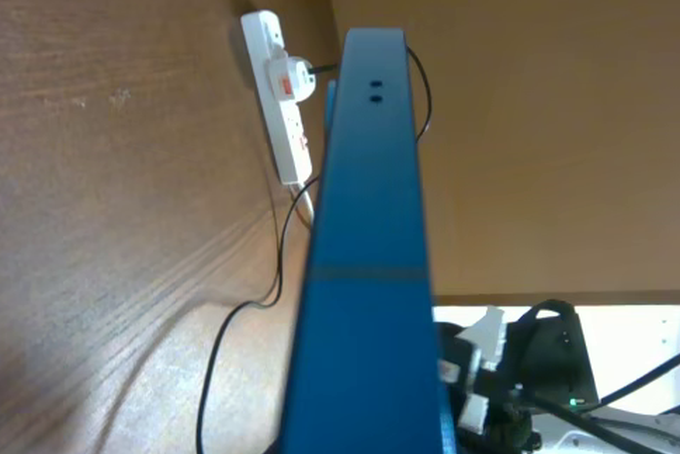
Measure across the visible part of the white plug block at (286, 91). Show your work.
Real size: about 20.5 cm
Opposite edges: (268, 11), (307, 177)
Size in the image = sqrt((307 - 268)^2 + (177 - 11)^2) = 171 px
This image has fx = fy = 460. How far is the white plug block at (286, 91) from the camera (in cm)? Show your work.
Depth = focal length * real size / size in the image = 460 * 20.5 / 171 = 55.1 cm
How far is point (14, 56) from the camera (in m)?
0.258
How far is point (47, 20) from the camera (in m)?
0.281
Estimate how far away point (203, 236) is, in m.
0.412
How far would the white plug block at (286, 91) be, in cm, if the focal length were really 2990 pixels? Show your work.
Depth = focal length * real size / size in the image = 2990 * 20.5 / 171 = 358.5 cm
